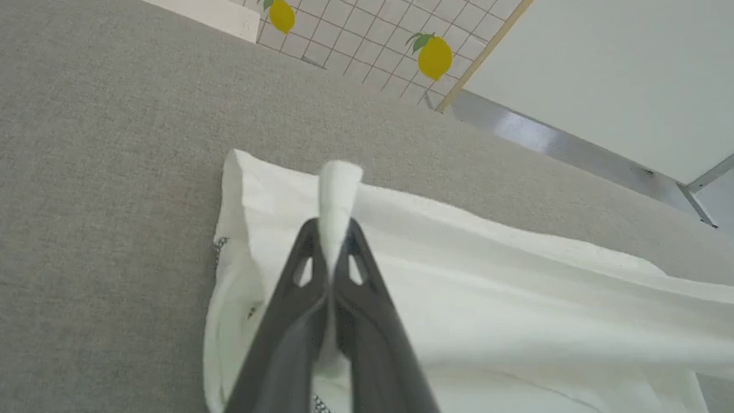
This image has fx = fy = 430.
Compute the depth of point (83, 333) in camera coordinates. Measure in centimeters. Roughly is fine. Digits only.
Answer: 17
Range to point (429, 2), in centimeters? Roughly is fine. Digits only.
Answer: 85
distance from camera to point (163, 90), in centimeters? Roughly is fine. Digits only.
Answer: 28
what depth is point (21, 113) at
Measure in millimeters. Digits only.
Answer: 218
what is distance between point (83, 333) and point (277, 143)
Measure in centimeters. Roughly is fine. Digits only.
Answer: 17
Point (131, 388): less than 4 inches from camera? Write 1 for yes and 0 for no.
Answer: 0
